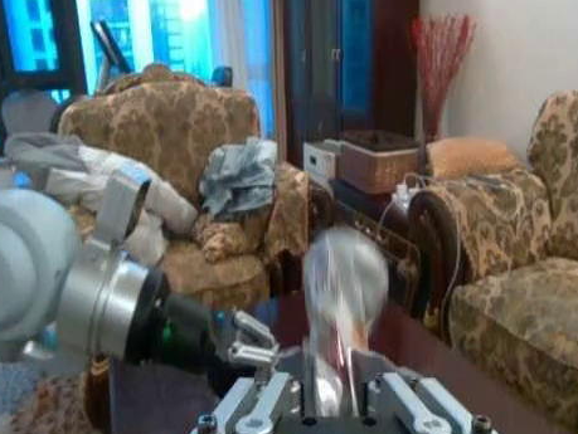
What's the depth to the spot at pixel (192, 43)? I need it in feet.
13.3 feet
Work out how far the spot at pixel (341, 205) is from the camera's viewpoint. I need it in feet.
7.8 feet
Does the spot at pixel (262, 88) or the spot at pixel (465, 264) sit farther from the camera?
the spot at pixel (262, 88)
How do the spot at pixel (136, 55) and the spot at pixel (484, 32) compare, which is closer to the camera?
the spot at pixel (484, 32)
